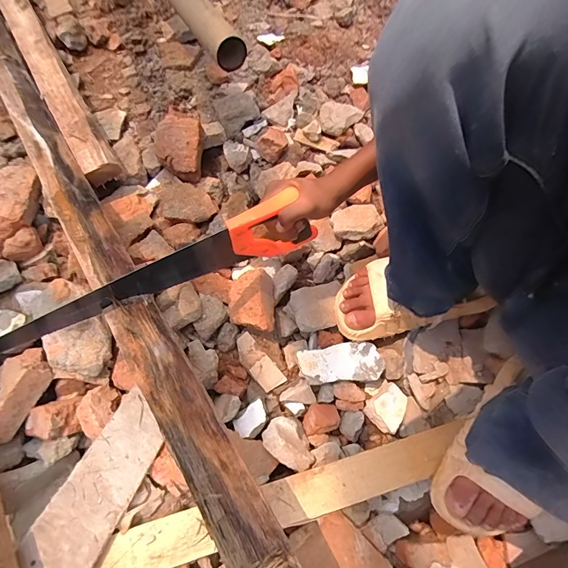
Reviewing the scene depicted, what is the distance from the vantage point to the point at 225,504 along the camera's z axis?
0.358 meters

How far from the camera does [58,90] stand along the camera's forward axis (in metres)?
0.670

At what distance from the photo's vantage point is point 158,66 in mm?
804

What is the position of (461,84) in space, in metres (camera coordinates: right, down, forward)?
(0.111, -0.125, 0.242)

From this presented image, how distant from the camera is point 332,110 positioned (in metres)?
0.775

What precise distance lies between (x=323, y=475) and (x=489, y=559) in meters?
0.257

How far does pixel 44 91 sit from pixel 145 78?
0.662 feet

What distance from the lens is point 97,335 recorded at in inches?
21.32

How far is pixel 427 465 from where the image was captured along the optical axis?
0.508m

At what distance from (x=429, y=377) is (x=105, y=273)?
521 mm

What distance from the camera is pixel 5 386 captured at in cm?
48.9

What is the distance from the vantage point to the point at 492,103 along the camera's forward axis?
240mm

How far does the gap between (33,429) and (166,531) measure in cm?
23.4

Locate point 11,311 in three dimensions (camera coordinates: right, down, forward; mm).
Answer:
(-415, 42, 548)

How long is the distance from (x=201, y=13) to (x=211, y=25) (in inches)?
1.63

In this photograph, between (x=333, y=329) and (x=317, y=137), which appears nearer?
(x=333, y=329)

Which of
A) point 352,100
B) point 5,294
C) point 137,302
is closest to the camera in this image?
point 137,302

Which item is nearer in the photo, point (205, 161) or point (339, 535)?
point (339, 535)

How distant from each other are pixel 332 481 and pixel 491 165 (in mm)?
429

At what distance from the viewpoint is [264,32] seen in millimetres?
875

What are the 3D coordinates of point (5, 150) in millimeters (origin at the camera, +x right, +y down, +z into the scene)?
(-529, -251, 696)

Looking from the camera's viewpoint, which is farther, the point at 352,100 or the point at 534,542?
the point at 352,100

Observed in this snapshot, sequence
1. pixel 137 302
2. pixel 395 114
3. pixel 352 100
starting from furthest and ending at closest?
pixel 352 100, pixel 137 302, pixel 395 114
